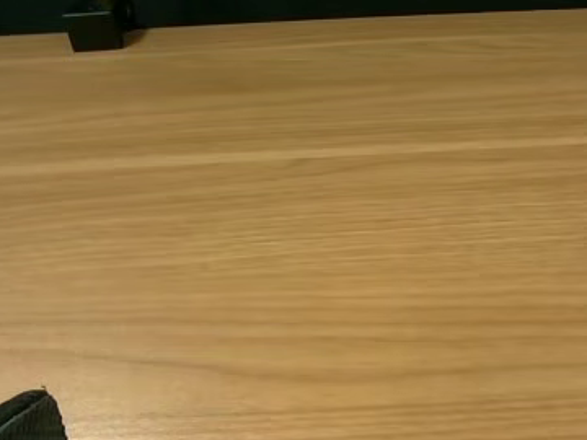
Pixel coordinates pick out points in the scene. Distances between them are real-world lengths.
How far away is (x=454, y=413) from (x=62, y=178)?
0.957ft

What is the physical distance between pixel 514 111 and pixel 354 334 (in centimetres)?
22.9

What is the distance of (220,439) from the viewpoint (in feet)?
0.858

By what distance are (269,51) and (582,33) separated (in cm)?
27.4

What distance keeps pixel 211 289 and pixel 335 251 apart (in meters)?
0.067

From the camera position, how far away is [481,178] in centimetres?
37.6

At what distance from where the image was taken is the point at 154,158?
431 mm

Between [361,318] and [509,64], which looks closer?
[361,318]

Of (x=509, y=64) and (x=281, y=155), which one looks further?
(x=509, y=64)

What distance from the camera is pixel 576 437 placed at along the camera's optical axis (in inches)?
9.43

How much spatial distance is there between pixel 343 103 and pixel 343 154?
2.66 inches

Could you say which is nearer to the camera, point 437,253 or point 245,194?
point 437,253

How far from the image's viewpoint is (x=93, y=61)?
568mm

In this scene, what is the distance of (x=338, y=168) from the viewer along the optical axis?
40.0 cm

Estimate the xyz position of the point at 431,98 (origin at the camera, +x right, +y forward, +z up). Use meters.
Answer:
(0.102, 0.459, 0.090)

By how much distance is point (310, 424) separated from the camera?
0.261 meters

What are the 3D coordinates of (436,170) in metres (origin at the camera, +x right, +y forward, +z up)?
(0.089, 0.387, 0.031)

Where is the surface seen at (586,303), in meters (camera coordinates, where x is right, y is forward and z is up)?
(0.140, 0.291, -0.041)

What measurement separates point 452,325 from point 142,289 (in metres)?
0.157

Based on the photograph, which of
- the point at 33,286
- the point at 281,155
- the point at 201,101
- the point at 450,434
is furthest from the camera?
the point at 201,101

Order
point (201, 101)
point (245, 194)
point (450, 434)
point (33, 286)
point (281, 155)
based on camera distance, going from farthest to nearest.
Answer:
point (201, 101) → point (281, 155) → point (245, 194) → point (33, 286) → point (450, 434)

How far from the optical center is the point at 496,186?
1.210ft

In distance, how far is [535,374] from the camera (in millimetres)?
265
